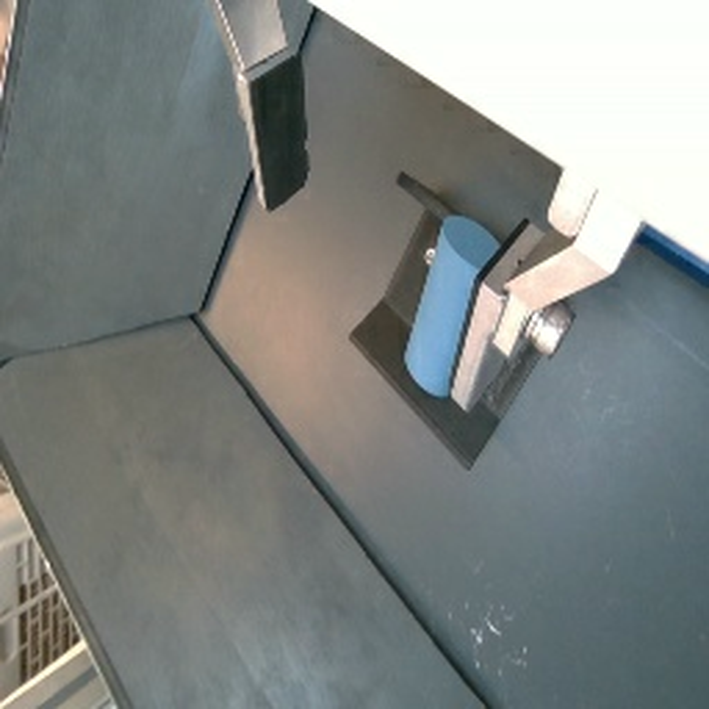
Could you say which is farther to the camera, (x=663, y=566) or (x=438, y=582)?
(x=438, y=582)

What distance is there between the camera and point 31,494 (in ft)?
1.333

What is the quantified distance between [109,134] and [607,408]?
0.446m

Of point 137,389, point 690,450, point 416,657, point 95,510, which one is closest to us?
point 690,450

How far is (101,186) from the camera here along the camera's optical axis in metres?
0.409

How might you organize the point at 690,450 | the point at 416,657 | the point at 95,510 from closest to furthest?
the point at 690,450 < the point at 416,657 < the point at 95,510

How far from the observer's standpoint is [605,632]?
305 mm

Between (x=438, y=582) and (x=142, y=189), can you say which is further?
(x=142, y=189)

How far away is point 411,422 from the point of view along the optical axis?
1.201 ft

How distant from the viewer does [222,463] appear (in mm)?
416

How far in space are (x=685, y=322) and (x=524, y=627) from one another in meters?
0.199

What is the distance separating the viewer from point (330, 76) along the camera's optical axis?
379 mm

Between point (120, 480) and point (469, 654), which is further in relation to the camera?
point (120, 480)

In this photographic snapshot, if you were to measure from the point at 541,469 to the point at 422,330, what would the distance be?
0.395 ft

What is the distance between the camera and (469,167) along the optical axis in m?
0.328

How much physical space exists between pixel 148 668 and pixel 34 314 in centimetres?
29.6

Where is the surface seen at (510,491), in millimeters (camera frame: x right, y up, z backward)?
(126, -79, -330)

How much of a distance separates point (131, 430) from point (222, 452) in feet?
0.314

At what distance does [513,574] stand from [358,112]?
0.310 m

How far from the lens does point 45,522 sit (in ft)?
1.301

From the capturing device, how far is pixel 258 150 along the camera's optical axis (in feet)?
0.472

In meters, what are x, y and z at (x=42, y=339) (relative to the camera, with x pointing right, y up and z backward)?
(-0.328, 0.012, -0.462)

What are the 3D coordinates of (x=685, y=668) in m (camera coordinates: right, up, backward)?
(0.224, -0.156, -0.284)
